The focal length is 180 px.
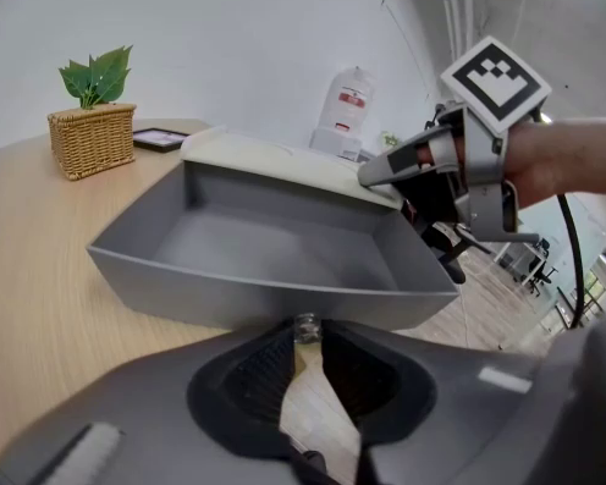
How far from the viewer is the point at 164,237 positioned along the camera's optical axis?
0.138 m

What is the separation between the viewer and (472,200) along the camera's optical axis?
0.115 metres

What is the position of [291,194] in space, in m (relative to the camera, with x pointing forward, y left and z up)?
(0.189, 0.012, 0.050)

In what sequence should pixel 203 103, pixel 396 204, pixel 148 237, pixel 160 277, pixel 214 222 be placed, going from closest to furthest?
pixel 160 277
pixel 148 237
pixel 214 222
pixel 396 204
pixel 203 103

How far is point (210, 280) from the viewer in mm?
89

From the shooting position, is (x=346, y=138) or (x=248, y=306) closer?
(x=248, y=306)

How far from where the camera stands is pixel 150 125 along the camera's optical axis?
0.460 metres

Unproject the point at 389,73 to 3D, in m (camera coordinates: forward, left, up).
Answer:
(1.406, -0.919, 1.777)

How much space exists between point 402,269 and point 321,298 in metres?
0.118

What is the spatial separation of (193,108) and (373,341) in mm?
1025

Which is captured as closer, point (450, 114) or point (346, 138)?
point (450, 114)

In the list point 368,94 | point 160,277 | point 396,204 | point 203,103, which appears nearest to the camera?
point 160,277

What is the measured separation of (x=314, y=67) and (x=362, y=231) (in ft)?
4.275

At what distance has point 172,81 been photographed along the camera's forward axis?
1.669ft

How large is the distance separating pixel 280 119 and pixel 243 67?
388 mm

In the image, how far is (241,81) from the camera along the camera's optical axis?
0.710m

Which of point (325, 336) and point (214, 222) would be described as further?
point (214, 222)

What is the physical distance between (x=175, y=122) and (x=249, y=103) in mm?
450

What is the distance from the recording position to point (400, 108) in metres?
1.959

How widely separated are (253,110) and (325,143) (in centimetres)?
59.5

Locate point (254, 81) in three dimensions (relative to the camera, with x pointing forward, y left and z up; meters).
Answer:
(0.752, 0.254, 0.844)

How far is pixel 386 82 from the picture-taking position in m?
1.476

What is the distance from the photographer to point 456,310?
4.412 ft
